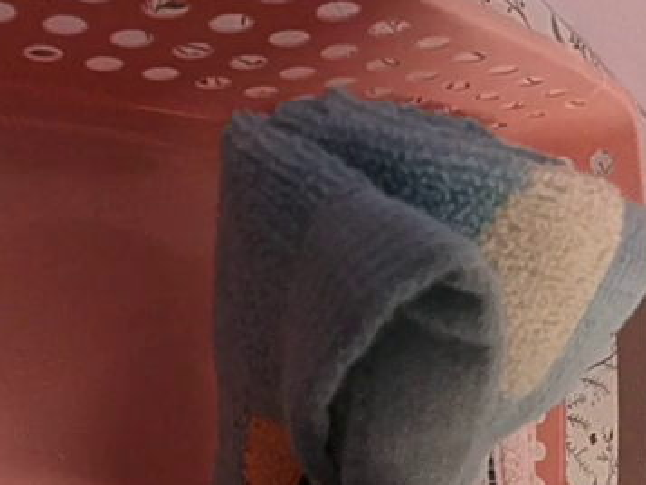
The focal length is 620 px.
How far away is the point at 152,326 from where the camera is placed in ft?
0.517

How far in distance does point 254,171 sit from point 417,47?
0.068m

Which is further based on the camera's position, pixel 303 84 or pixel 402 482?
pixel 303 84

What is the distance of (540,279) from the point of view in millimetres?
77

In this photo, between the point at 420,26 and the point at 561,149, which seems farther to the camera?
the point at 561,149

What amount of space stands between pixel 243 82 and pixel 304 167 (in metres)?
0.077

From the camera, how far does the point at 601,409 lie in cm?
19.2

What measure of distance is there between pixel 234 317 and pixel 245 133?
1.08 inches

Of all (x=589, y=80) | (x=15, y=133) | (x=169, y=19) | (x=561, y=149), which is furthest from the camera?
(x=561, y=149)

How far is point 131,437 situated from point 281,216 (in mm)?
98

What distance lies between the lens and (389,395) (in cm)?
6.8

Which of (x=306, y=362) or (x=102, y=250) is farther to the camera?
(x=102, y=250)

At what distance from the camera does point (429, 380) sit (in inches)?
2.68

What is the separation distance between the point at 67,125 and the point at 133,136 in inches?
0.72

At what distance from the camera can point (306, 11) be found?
4.50 inches

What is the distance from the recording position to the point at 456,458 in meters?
0.069

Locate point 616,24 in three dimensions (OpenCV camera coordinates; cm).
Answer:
(17.9, -13.1, 33.0)

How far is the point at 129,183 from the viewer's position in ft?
0.509

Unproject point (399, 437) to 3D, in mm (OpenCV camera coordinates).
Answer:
(8, 22, 68)

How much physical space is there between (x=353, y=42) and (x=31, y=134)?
0.080m

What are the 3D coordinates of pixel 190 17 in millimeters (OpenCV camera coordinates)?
(-26, -43, 112)

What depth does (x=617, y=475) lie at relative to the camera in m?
0.185

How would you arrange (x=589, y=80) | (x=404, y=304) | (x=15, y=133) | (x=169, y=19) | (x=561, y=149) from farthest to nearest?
(x=561, y=149)
(x=589, y=80)
(x=15, y=133)
(x=169, y=19)
(x=404, y=304)
